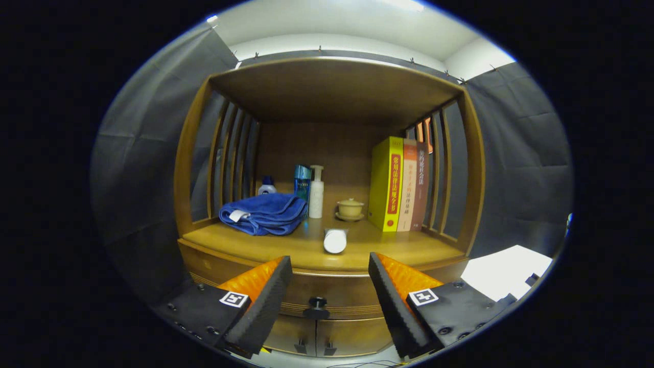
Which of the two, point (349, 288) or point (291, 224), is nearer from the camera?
point (349, 288)

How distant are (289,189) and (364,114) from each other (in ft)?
1.28

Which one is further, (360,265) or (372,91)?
(372,91)

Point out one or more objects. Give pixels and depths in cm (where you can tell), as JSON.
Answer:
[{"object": "cabinet", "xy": [194, 153]}, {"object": "saucer", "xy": [349, 218], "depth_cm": 52.3}, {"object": "countertop", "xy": [286, 245], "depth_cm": 29.5}, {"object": "white cylinder", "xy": [335, 240], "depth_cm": 27.0}, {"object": "white pump bottle", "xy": [316, 191], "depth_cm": 54.8}, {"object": "blue cap", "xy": [267, 181], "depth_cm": 54.8}]

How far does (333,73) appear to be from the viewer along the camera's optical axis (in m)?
0.26

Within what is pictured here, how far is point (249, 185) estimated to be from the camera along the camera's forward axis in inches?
21.55

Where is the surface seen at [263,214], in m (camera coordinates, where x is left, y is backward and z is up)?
(0.146, -0.339, -0.060)

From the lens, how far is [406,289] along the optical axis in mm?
81

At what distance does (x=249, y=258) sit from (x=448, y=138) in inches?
20.14

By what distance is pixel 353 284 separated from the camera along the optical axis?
0.685 ft

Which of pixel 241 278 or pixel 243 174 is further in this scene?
pixel 243 174

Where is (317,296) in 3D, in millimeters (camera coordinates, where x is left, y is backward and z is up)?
(22, -212, -189)

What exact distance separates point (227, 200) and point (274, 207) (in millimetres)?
186

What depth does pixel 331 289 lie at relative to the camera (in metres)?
0.21

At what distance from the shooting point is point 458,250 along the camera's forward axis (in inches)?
10.06

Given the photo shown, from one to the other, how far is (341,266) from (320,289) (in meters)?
0.05

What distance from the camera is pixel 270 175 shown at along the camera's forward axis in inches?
23.04

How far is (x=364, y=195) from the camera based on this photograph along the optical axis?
1.944ft
